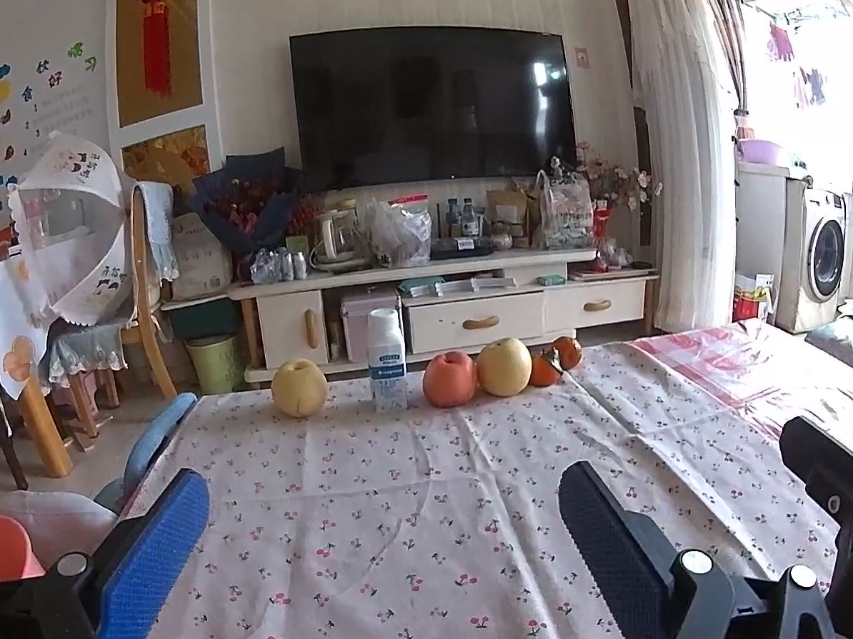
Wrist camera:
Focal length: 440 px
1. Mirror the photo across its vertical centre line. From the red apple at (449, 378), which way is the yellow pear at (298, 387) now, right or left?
right
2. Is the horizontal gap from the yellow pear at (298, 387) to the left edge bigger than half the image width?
no
